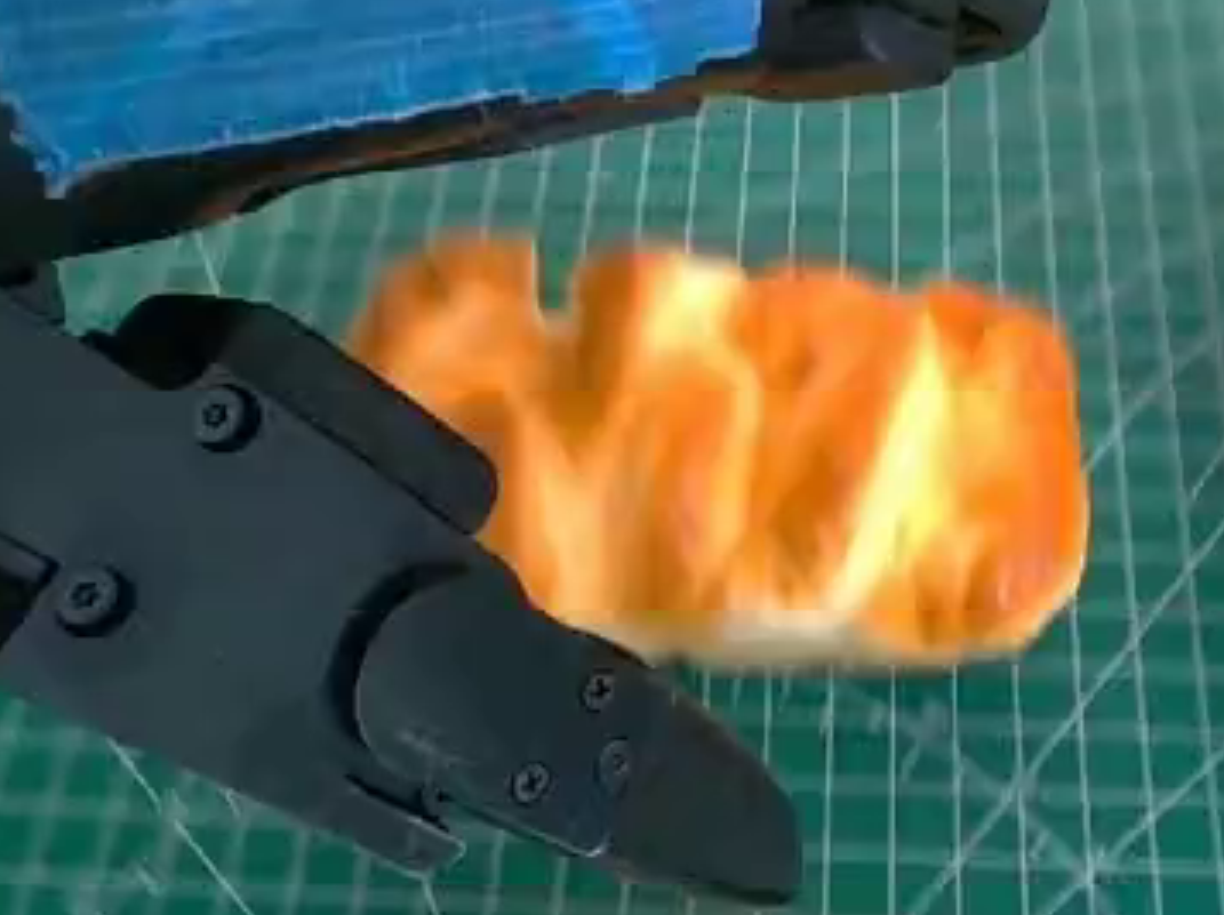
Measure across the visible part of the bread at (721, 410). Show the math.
Physical size ≈ 5.6 cm
Opposite edges: (703, 659), (732, 266)
Apparent size = √((732 − 703)² + (659 − 266)²) = 394 px
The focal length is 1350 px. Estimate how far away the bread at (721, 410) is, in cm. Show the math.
Distance = focal length × physical size / apparent size = 1350 × 5.6 / 394 = 19.2 cm
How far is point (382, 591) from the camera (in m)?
0.093
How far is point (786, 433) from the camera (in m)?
0.183
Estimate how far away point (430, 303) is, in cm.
19.3
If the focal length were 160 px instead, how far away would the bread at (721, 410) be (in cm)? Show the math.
Distance = focal length × physical size / apparent size = 160 × 5.6 / 394 = 2.3 cm
